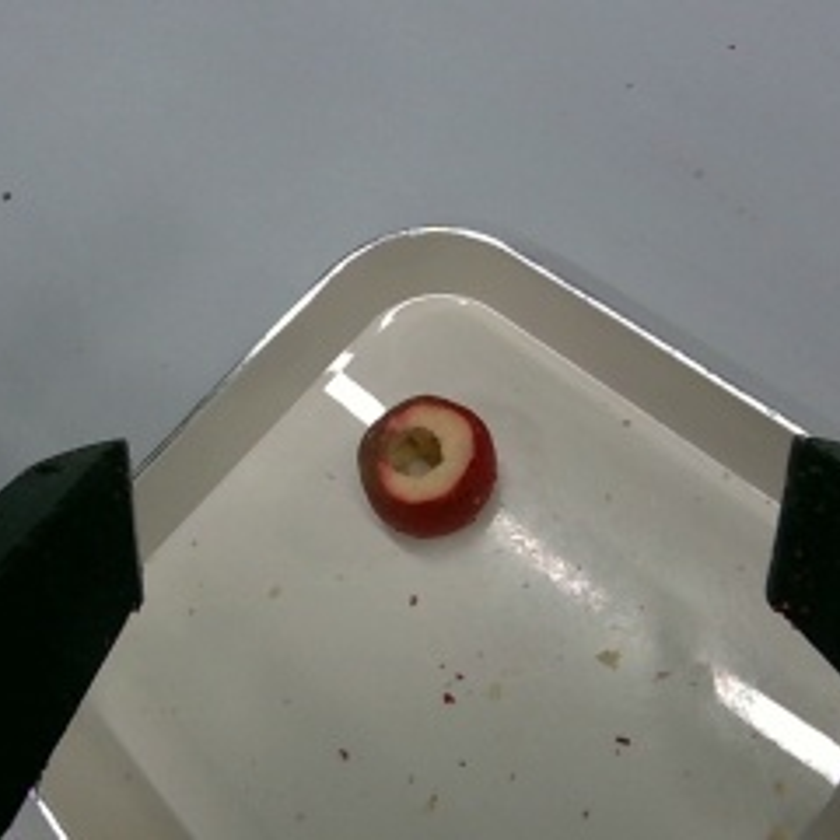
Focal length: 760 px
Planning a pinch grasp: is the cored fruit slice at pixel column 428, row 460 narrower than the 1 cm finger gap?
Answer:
No
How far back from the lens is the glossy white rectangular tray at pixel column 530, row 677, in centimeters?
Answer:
It's roughly 15.1 cm from the lens.
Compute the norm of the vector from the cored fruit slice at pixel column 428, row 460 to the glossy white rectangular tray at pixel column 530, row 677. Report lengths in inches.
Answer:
Roughly 1.9 in in a straight line.
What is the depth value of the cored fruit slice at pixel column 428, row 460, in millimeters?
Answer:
I'd say 158 mm.
